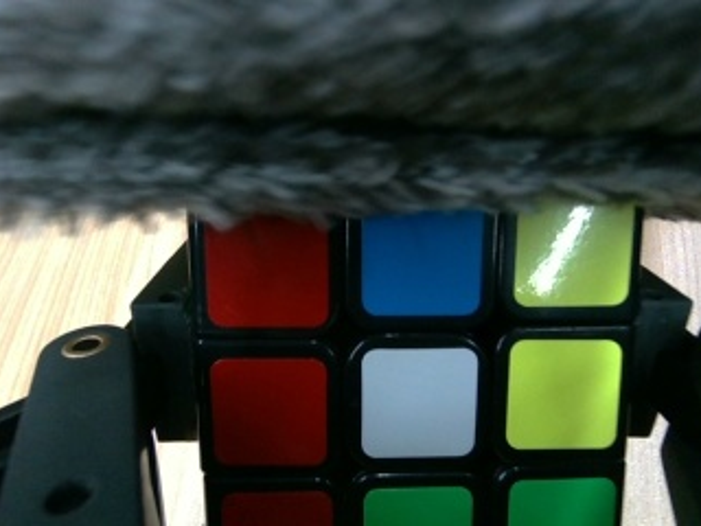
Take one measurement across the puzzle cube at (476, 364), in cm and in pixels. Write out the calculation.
Real span ≈ 6.1 cm
Endpoints: (198, 364), (629, 364)
Span in pixels = 629 - 198 = 431 px
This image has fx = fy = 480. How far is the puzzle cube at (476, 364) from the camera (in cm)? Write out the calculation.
Depth = focal length × real span / span in pixels = 480 × 6.1 / 431 = 6.8 cm
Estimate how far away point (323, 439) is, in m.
0.07
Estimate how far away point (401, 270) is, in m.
0.07
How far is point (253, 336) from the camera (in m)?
0.07
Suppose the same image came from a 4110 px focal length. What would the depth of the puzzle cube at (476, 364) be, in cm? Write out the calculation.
Depth = focal length × real span / span in pixels = 4110 × 6.1 / 431 = 58.2 cm
